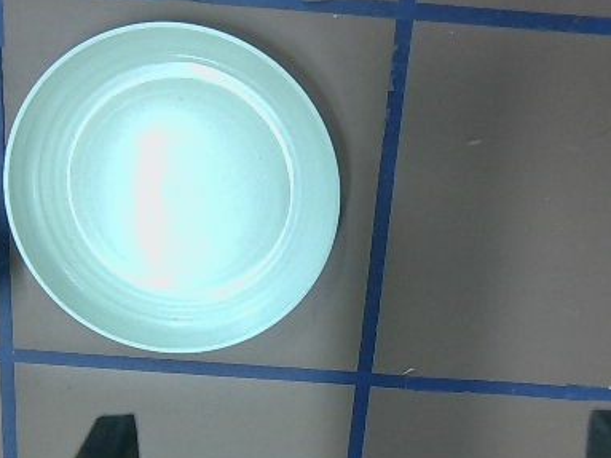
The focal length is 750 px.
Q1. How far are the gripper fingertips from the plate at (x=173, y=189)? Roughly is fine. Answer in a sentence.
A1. The gap from the gripper tips to the plate at (x=173, y=189) is around 32 cm.

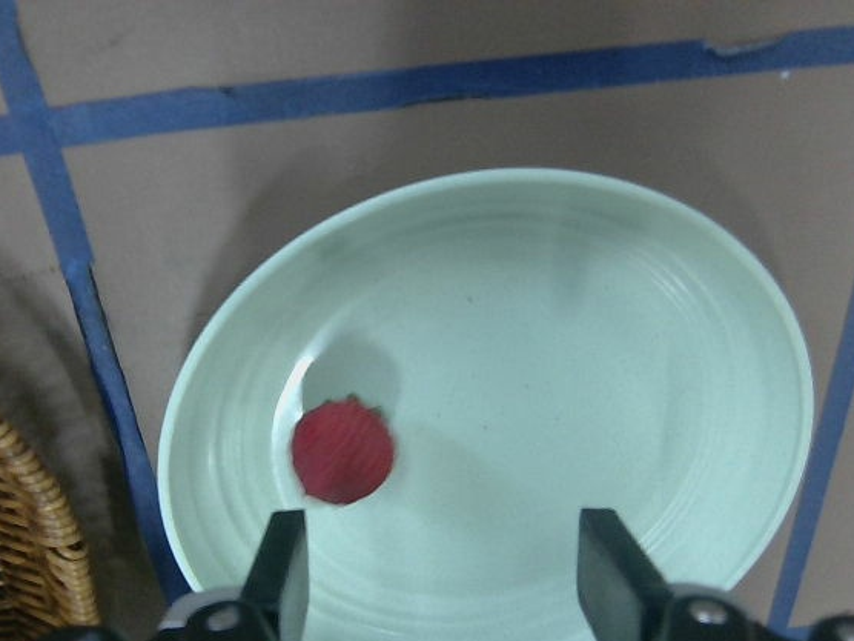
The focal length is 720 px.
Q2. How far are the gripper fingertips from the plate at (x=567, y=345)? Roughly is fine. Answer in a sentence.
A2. The gap from the gripper tips to the plate at (x=567, y=345) is around 8 cm.

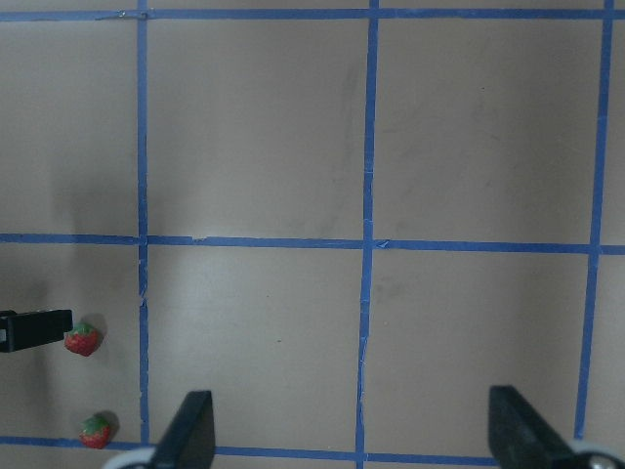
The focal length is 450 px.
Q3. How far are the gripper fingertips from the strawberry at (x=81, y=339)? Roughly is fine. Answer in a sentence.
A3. The gap from the gripper tips to the strawberry at (x=81, y=339) is around 41 cm.

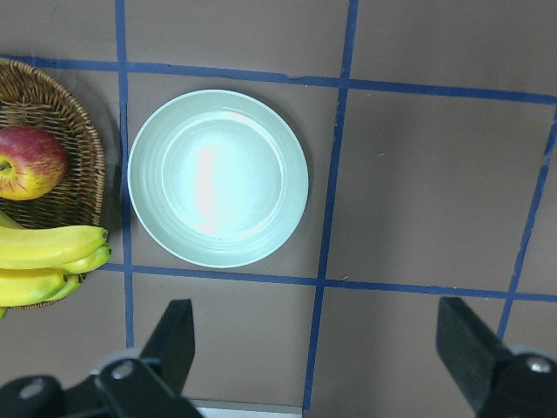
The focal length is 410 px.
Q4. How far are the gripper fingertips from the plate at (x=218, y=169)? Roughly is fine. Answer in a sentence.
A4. The gap from the gripper tips to the plate at (x=218, y=169) is around 32 cm.

